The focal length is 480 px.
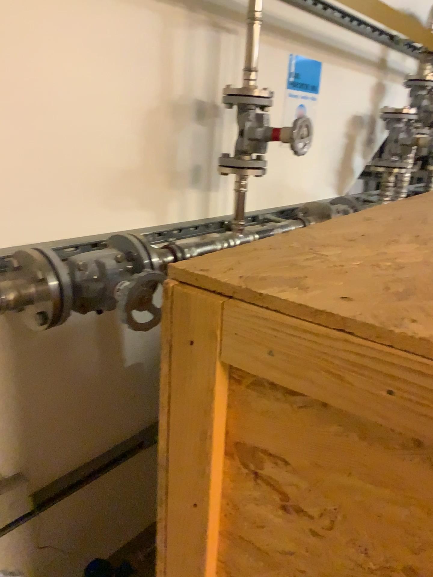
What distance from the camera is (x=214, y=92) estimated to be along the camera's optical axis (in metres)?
1.45

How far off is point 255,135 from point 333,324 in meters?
1.05

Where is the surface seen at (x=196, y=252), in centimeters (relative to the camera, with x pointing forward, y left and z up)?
(131, 5, 8)

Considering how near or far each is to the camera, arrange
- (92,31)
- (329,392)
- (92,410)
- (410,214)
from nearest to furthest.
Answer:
1. (329,392)
2. (410,214)
3. (92,31)
4. (92,410)

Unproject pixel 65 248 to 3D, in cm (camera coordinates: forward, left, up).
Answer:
(100, 31, 7)

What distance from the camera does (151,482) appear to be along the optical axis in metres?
1.71

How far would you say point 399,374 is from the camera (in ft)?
1.14

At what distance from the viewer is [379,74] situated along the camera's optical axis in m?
2.23

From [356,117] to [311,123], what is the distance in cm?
33

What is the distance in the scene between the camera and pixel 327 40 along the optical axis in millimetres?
1841

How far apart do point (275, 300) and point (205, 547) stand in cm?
31

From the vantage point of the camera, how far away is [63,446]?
1.35 m

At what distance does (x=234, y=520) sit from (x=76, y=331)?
88 centimetres

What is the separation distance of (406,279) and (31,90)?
2.98ft

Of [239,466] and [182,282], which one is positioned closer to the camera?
[182,282]

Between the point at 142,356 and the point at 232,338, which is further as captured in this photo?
the point at 142,356

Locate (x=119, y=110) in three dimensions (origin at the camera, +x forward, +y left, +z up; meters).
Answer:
(1.21, 0.24, 0.43)

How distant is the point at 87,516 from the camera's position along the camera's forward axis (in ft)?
4.95

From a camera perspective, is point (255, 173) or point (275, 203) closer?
point (255, 173)

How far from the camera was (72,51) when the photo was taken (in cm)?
108

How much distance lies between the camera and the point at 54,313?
0.94 meters

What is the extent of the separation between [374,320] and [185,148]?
1.15 meters

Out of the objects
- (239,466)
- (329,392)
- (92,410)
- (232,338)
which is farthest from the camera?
(92,410)
